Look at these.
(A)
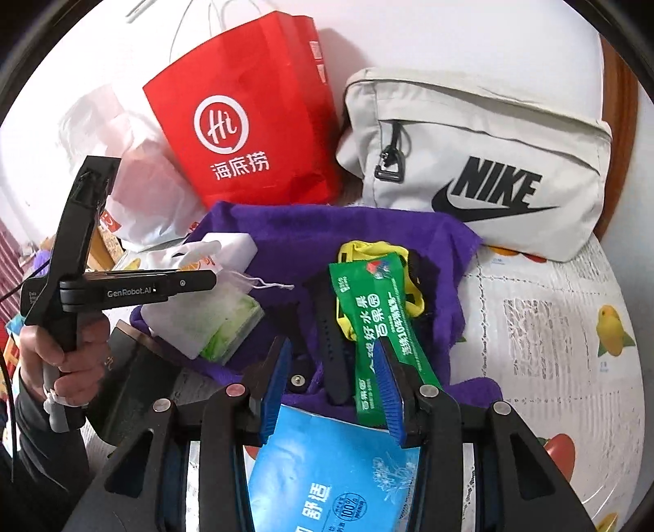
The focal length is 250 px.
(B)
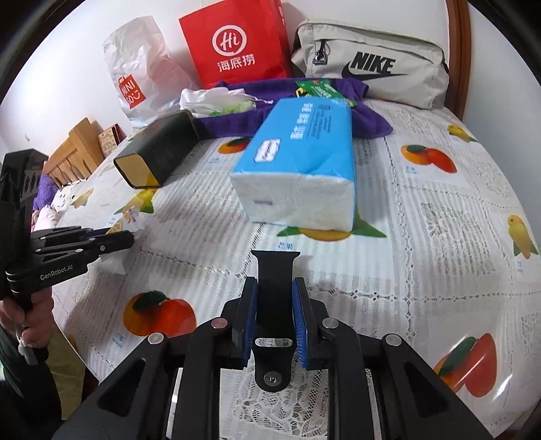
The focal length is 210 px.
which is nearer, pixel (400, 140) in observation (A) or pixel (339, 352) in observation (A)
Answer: pixel (339, 352) in observation (A)
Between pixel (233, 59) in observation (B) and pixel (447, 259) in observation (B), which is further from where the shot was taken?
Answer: pixel (233, 59) in observation (B)
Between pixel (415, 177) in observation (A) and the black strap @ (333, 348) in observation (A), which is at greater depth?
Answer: pixel (415, 177) in observation (A)
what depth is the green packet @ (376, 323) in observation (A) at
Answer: about 0.168 m
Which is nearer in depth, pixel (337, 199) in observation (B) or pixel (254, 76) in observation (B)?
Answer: pixel (337, 199) in observation (B)
